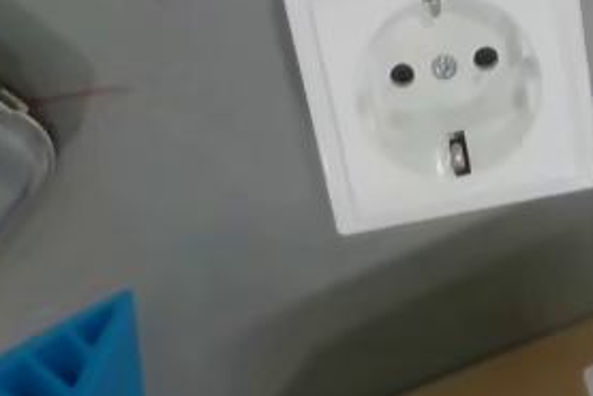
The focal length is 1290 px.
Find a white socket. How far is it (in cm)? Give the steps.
Position in the image: (431, 7)
Endpoints: (305, 82), (580, 27)
Span in the image = sqrt((580 - 305)**2 + (82 - 27)**2) = 280 px
Actual span ~ 5.9 cm
Depth = focal length * actual span / span in the image = 1290 * 5.9 / 280 = 27.2 cm
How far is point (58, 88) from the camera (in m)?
0.33
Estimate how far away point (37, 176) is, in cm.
31.7
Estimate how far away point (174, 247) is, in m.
0.35
